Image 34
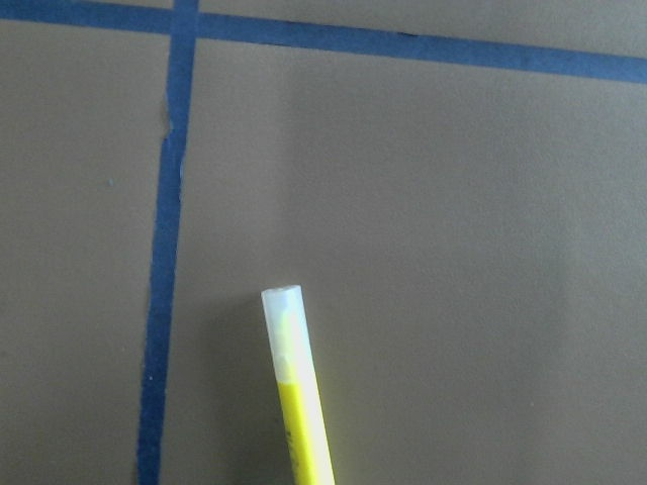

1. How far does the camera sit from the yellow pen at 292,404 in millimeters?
About 178 millimeters
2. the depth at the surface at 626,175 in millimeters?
About 193 millimeters
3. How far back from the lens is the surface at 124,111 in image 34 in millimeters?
About 187 millimeters
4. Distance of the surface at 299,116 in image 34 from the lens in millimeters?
About 188 millimeters
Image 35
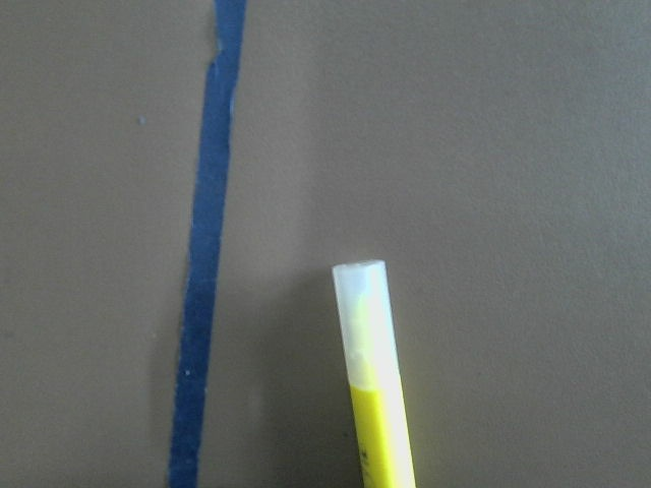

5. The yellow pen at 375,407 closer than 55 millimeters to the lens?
No
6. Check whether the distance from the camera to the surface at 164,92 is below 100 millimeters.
No
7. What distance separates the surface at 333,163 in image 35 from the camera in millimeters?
About 145 millimeters
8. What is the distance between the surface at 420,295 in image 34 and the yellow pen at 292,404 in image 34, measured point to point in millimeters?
About 66 millimeters
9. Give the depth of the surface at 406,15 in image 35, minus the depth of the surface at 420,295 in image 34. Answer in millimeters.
-51 millimeters
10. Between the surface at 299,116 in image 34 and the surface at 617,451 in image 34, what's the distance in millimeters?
About 193 millimeters
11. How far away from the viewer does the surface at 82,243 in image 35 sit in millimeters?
About 150 millimeters
